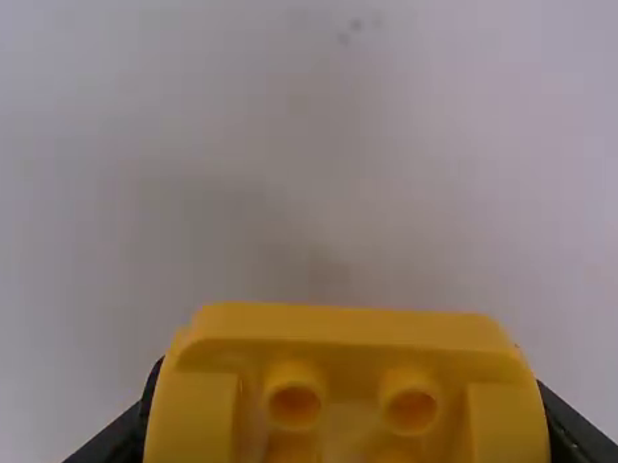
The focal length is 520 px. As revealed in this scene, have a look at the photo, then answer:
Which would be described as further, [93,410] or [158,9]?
[93,410]

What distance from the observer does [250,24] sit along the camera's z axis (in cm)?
11.2

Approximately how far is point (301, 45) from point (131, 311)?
78 millimetres

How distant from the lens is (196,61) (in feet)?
0.38

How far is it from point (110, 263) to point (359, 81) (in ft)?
0.24

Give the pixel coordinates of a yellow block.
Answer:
(343, 337)

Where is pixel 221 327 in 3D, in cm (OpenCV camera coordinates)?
(-1.3, 1.4, 7.7)

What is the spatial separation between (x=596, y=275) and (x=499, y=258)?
0.083 ft

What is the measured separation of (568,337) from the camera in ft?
0.43

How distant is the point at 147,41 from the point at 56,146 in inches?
1.29

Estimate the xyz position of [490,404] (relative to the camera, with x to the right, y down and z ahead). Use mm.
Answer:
(25, 24, 70)

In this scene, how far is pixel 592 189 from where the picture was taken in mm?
118

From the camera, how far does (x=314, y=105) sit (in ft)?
0.38

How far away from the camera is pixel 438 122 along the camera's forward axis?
11.6 centimetres

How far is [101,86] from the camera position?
117 millimetres

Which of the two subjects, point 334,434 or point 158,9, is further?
point 158,9

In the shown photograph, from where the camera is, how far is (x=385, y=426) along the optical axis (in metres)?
0.08

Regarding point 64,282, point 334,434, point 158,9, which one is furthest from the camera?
point 64,282
